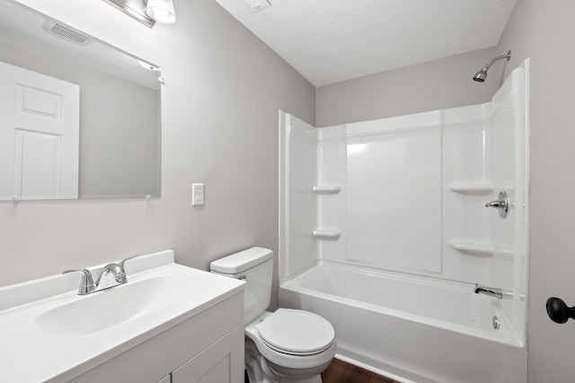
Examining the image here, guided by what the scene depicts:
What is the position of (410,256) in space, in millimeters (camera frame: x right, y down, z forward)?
(1121, 599, 2188)

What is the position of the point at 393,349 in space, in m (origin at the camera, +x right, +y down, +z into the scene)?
(0.71, 1.05, 1.59)

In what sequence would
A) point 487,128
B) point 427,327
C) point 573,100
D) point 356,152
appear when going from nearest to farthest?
point 573,100, point 427,327, point 487,128, point 356,152

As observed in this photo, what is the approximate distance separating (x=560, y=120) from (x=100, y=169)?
192 cm

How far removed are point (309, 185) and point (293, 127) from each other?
63 cm

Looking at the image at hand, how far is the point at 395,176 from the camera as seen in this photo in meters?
2.27

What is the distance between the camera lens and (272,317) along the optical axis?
1.53 metres

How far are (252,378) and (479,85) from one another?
2.81m

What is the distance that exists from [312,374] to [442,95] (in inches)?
94.5

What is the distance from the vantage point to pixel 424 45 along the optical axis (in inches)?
77.2

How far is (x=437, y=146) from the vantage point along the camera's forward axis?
211 cm

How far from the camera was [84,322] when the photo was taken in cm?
84

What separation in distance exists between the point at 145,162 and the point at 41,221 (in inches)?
16.8

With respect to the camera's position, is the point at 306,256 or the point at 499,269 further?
the point at 306,256

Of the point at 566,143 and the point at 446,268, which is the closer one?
the point at 566,143

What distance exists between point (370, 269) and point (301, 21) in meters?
2.20

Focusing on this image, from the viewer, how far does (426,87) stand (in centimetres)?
222

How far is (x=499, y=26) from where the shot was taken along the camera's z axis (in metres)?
1.72

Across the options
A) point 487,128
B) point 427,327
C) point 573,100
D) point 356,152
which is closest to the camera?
point 573,100

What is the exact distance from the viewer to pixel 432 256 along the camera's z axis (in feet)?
6.89

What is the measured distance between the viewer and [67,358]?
0.54 metres

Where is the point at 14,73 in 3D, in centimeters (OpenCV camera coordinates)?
(-89, -39, 78)

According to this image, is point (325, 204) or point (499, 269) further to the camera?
point (325, 204)
